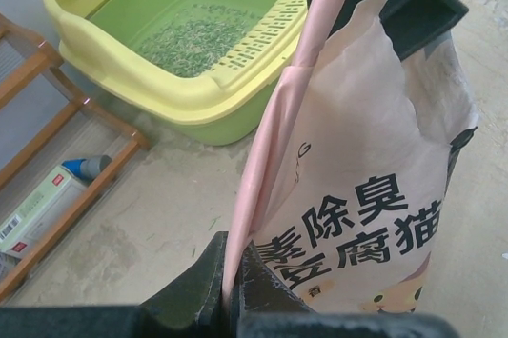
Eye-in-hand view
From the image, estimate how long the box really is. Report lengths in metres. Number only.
0.111

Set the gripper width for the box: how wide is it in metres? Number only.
0.043

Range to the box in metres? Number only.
0.423

